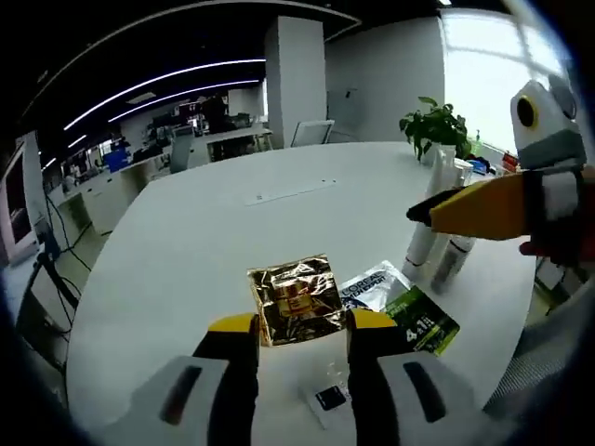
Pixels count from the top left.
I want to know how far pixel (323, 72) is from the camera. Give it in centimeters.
234 centimeters
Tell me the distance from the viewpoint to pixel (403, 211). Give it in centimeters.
41 centimeters
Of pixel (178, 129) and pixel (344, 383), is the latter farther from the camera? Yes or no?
no
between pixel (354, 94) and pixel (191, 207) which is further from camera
pixel (354, 94)
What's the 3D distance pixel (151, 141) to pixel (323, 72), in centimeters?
475 centimeters
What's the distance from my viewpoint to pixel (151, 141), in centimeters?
389 centimeters
